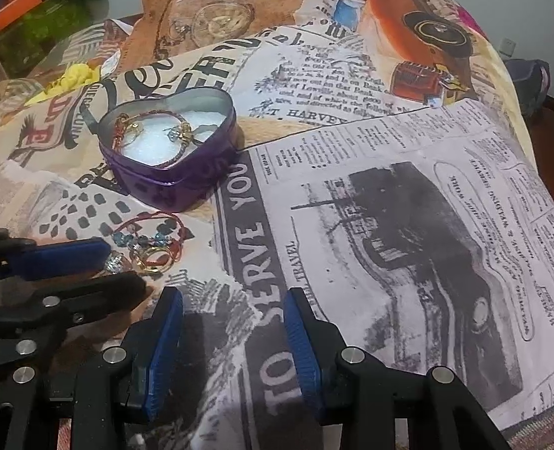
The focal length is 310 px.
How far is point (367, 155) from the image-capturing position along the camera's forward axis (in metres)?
0.206

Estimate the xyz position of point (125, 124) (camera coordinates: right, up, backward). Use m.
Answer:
(-0.109, 0.074, -0.199)

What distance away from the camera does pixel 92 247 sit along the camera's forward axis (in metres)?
0.142

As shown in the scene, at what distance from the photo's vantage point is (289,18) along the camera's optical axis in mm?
414

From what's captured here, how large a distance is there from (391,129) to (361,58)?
0.116 meters

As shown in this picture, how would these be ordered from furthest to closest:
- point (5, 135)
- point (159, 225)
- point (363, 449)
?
point (5, 135) > point (159, 225) > point (363, 449)

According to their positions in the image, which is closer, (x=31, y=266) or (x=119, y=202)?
(x=31, y=266)

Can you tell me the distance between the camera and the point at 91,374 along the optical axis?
0.062m

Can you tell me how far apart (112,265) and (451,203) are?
205mm

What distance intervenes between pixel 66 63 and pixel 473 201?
1.162m

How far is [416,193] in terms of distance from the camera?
183 mm

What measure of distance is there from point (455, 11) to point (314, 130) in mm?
592

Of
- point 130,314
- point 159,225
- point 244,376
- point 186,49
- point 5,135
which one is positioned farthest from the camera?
point 186,49

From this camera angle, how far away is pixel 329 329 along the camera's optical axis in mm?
94

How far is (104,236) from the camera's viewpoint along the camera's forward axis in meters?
0.168

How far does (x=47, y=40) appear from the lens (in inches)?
34.38

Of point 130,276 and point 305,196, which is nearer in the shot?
point 130,276

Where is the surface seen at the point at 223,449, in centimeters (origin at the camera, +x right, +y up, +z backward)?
(-1.5, -7.5, -8.2)

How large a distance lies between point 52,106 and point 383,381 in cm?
42.3

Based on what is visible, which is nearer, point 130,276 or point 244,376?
point 244,376

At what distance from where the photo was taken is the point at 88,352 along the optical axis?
112 millimetres

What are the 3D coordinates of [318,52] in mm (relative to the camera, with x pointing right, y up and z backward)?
(50, 182, -291)

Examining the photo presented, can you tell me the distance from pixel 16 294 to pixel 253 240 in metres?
0.149
